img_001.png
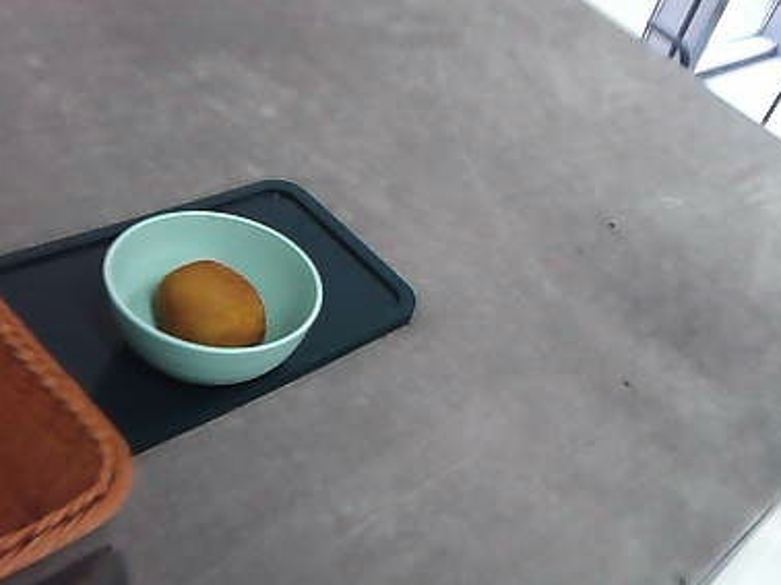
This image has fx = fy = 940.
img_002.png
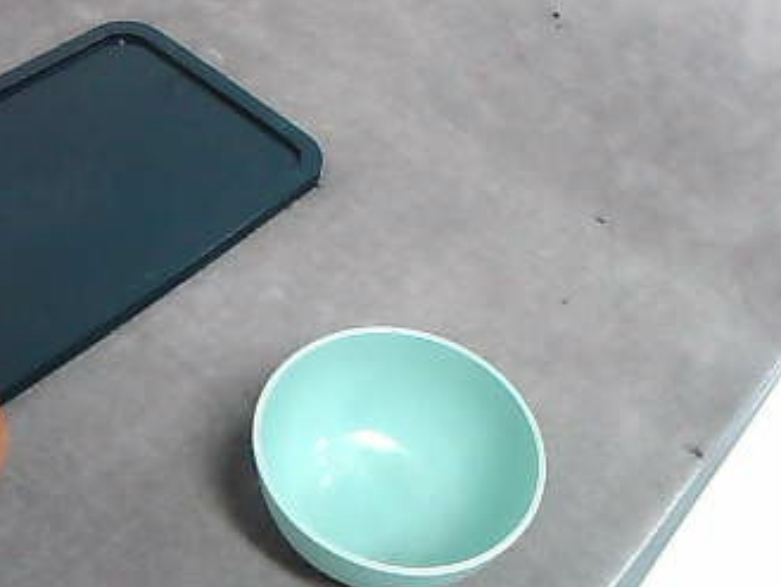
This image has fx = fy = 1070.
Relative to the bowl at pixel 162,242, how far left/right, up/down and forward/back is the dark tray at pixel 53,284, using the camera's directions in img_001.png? 6.7 centimeters left / 2.5 centimeters down / 0.3 centimeters forward
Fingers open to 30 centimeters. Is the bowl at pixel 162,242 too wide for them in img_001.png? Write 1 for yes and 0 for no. 0
